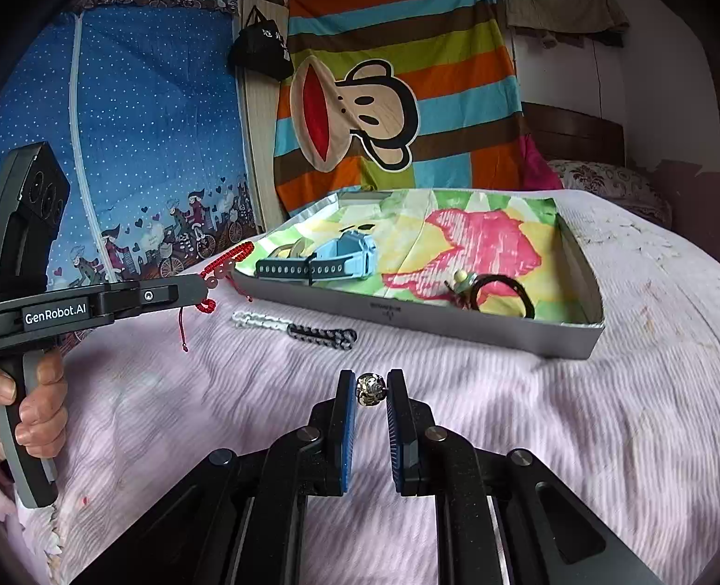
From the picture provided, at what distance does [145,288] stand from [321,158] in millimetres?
1282

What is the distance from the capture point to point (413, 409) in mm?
91

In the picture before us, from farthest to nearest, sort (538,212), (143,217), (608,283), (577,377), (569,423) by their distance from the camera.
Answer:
(143,217) → (538,212) → (608,283) → (577,377) → (569,423)

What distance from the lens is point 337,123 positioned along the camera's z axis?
1.215 meters

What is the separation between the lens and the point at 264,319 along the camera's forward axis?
0.778 feet

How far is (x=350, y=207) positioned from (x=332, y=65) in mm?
1332

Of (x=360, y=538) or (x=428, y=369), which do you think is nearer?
(x=360, y=538)

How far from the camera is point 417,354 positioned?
181mm

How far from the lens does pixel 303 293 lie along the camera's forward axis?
0.237m

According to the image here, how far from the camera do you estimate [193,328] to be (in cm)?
23.6

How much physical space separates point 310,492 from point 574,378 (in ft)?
0.566

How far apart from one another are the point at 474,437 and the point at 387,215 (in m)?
0.331

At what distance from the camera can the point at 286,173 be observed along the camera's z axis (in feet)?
4.386

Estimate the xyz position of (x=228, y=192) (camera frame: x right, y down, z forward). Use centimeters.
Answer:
(-53.1, -40.6, 101.6)

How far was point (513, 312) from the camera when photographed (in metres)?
0.211

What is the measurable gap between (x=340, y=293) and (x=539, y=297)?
0.579 ft

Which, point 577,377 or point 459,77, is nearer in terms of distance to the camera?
point 577,377

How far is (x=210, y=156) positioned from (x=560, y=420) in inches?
47.27

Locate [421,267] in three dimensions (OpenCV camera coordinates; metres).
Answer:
(0.062, -0.025, 0.284)

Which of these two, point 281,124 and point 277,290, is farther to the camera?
point 281,124

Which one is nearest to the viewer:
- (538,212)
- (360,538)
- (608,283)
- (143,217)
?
(360,538)

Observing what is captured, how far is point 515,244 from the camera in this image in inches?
11.72

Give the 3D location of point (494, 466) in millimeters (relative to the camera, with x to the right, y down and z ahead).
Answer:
(38, 49, 63)
